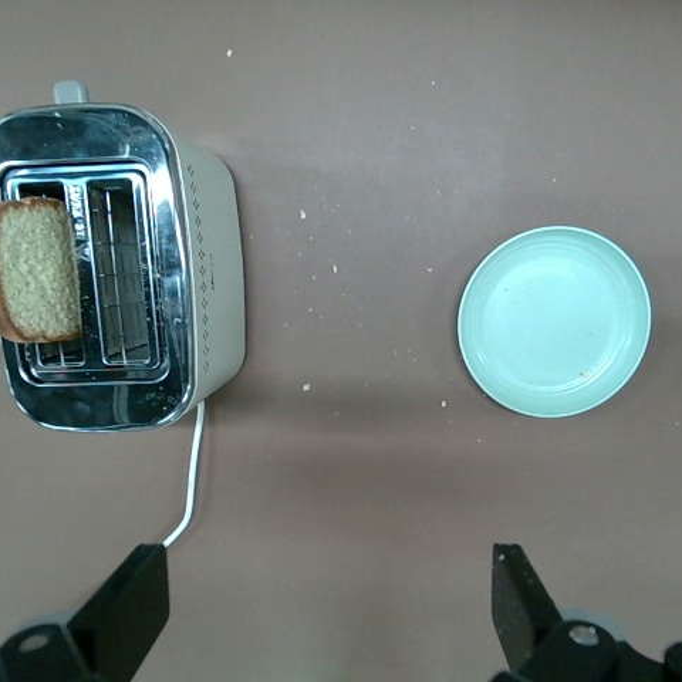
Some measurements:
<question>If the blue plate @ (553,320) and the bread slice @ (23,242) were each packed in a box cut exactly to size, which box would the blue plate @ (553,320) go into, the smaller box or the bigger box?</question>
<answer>the bigger box</answer>
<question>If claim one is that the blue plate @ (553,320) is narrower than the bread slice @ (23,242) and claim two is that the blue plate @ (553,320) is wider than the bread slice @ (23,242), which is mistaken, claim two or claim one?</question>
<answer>claim one</answer>
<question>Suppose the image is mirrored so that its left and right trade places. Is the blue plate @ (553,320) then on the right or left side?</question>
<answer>left</answer>
